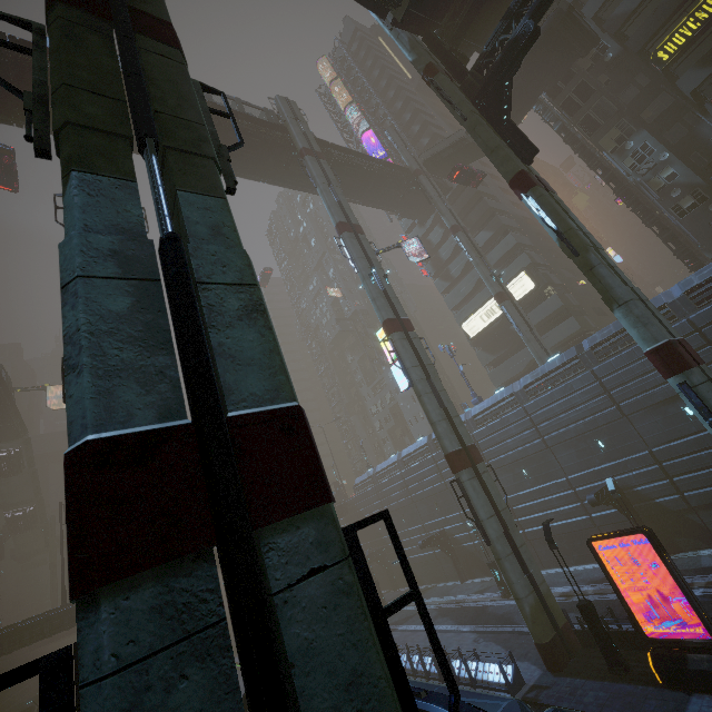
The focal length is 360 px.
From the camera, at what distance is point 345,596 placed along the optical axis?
3.21m

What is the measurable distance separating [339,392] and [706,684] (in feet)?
209

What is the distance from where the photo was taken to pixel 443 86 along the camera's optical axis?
18.3m

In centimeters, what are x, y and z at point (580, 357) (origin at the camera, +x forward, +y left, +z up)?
(2598, -1636, -12)

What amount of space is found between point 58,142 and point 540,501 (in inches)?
1328

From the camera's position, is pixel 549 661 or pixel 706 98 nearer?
pixel 549 661

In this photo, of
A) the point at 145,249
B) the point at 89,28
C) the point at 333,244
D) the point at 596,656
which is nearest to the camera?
the point at 145,249

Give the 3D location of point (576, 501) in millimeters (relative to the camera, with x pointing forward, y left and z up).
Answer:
(26453, -16409, -10788)

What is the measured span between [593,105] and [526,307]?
64.9 feet

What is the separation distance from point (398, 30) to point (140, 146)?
22.7 m

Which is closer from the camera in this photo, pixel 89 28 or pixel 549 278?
pixel 89 28

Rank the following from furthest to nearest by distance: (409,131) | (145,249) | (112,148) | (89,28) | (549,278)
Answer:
1. (409,131)
2. (549,278)
3. (89,28)
4. (112,148)
5. (145,249)

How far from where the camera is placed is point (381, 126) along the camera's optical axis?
58.4 meters

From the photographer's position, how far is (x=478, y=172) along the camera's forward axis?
3628cm

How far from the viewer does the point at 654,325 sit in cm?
1225

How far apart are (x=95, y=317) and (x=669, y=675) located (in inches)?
775

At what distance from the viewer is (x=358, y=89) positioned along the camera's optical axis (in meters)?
57.3

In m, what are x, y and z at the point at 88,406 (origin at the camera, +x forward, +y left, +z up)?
(3.05, 2.29, -0.43)

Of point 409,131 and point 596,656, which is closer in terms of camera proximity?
point 596,656

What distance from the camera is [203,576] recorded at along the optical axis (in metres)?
2.80

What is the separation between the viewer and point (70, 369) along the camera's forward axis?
10.7 ft

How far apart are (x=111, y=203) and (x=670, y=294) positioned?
28833 millimetres

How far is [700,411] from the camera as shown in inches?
426
